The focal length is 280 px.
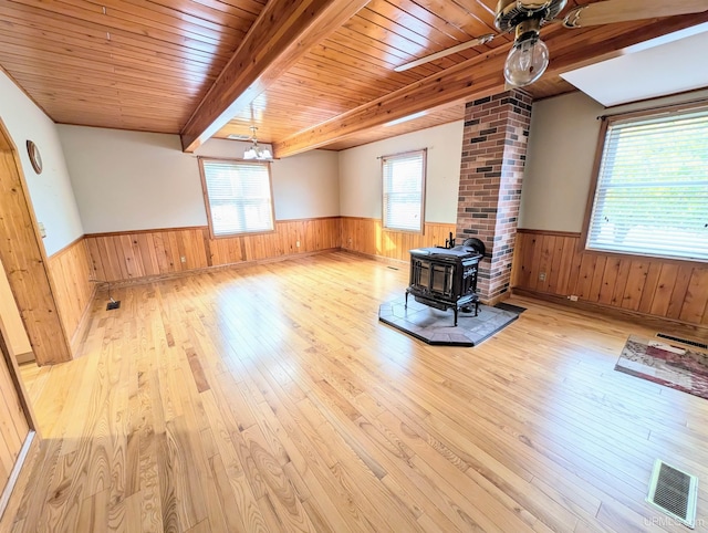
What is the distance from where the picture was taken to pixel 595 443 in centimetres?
161

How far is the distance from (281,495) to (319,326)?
1.81m

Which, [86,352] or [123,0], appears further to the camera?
[86,352]

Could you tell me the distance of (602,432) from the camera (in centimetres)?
168

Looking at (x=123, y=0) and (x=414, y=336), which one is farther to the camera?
(x=414, y=336)

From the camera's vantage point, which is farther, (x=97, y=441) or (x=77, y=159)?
(x=77, y=159)

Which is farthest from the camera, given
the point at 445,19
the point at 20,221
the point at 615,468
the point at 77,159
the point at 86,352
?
the point at 77,159

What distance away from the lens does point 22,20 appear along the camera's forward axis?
5.68 ft

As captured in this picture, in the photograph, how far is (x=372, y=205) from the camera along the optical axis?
6164mm

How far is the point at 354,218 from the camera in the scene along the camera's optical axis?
6.72 m

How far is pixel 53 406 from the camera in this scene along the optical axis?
1.98m

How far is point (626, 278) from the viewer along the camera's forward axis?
308 centimetres

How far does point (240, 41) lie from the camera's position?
82.0 inches

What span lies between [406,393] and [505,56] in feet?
9.07

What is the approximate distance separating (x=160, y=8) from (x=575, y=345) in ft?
13.6

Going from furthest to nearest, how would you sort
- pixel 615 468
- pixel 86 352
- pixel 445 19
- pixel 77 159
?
pixel 77 159
pixel 86 352
pixel 445 19
pixel 615 468

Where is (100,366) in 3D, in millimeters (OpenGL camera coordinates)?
(-2245, -885, -2447)

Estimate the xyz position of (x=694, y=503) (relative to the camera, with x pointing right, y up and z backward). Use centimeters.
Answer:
(157, -110, -128)

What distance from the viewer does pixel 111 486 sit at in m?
1.41

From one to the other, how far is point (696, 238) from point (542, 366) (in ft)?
6.78

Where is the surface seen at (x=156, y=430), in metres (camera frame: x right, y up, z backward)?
(-1.25, -1.04, -1.75)

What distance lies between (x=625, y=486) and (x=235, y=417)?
219 centimetres

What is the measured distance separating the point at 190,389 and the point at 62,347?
1.46m
